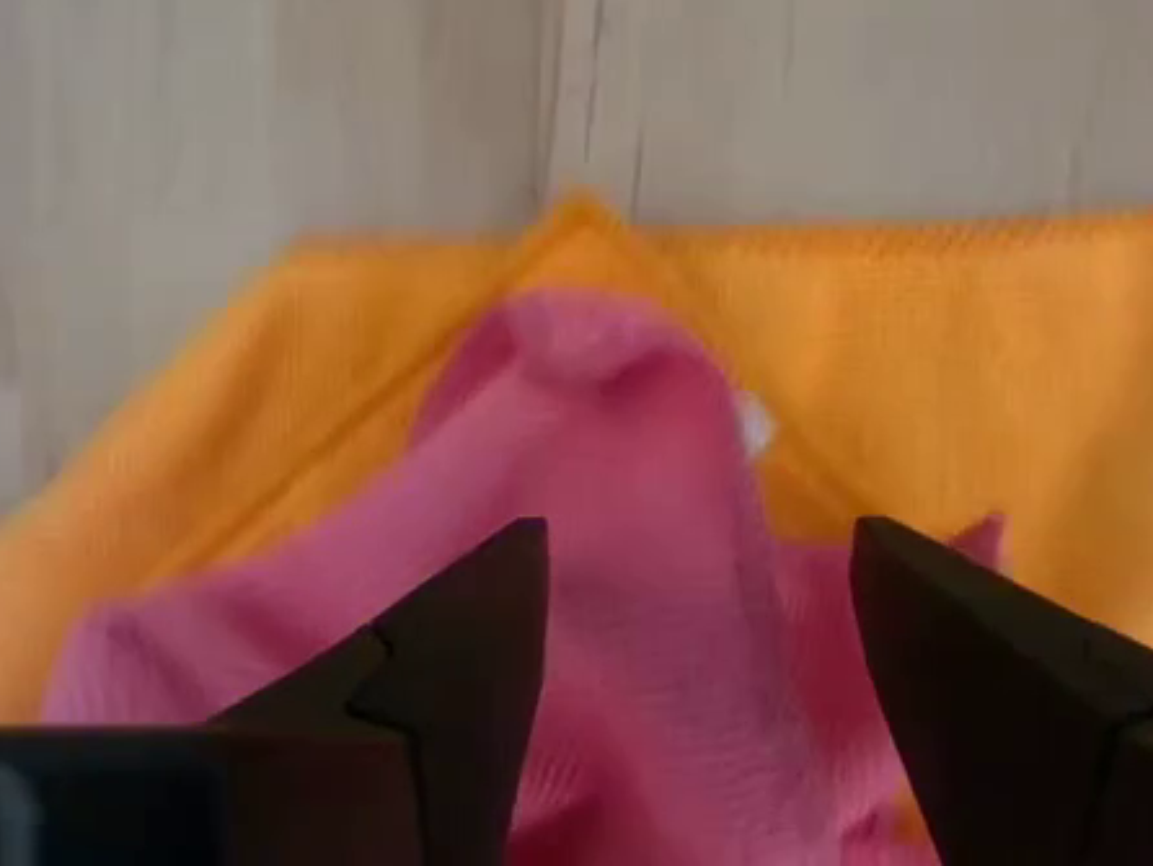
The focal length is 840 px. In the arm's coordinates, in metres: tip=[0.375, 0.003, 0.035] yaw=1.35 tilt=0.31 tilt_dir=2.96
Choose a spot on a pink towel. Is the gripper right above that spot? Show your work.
Pink towel: pixel (588, 611)
Going straight down, the gripper lands at: (717, 543)
Gap right in the image ≈ -0.017 m
Gap up in the image ≈ -0.009 m
Image right, in the arm's axes = (cos(yaw), sin(yaw)) = (cos(1.35), sin(1.35)) = (0.219, 0.976)
Image up, in the arm's axes = (-sin(yaw), cos(yaw)) = (-0.976, 0.219)
Move = gap right × image right + gap up × image up = -0.017 × (0.219, 0.976) + (-0.009) × (-0.976, 0.219) = (0.005, -0.019) m
Target = tip + move = (0.375, 0.003) + (0.005, -0.019) = (0.380, -0.016) m
Length of the move = √(0.005² + (-0.019)²) = 0.01965 m
Lined up (within 0.02 m)? 0.01965 < 0.02, so yes
